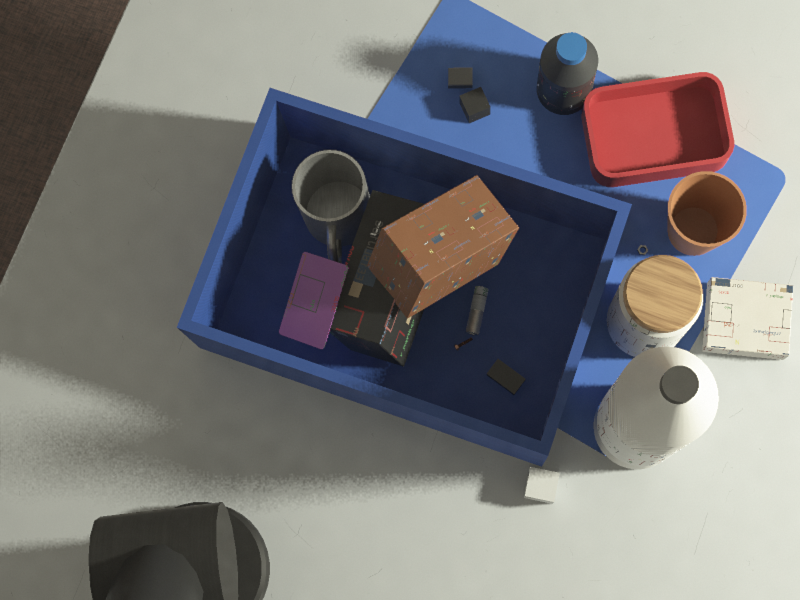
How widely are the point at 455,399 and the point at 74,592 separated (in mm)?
439

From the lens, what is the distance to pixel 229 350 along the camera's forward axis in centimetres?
141.0

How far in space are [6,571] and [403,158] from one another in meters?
0.59

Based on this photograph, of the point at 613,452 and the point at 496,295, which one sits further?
the point at 496,295

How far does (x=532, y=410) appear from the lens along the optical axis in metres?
1.46

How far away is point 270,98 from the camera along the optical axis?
1417 mm

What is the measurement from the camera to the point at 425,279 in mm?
1307

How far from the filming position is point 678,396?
1.15m

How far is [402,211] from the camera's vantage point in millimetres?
1398

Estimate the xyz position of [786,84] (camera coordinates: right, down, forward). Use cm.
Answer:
(41.7, -23.2, 152.0)

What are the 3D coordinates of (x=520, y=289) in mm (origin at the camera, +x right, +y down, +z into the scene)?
(127, -11, 1484)

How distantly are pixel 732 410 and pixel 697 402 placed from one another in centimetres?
28.9

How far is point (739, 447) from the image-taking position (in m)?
1.45

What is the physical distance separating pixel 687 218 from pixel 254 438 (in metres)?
0.51

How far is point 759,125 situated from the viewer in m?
1.51
